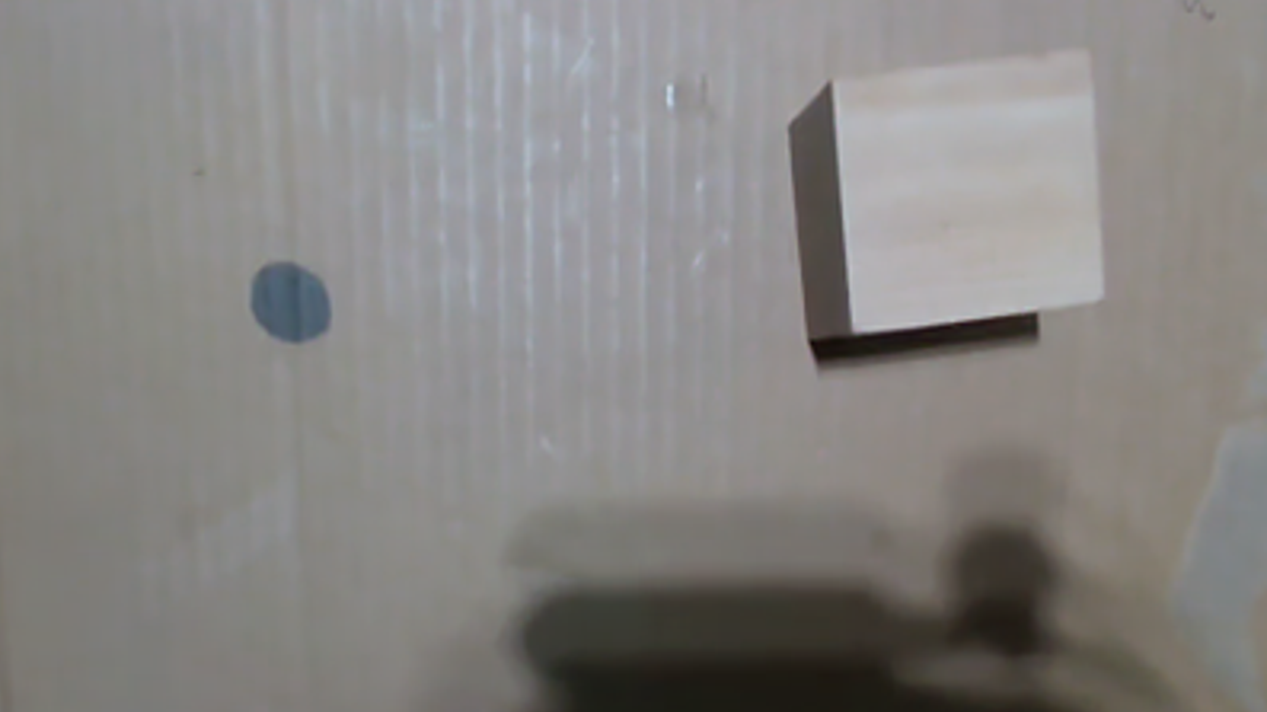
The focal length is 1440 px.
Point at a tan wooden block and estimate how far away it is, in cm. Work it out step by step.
Pixel: (943, 151)
Opposite edges: (934, 67), (964, 321)
Size in the image = √((964 − 934)² + (321 − 67)²) = 256 px
Real size ≈ 5.9 cm
Distance from the camera = focal length × real size / size in the image = 1440 × 5.9 / 256 = 33.2 cm
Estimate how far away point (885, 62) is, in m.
0.395
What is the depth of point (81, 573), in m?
0.412
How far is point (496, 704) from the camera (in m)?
0.420
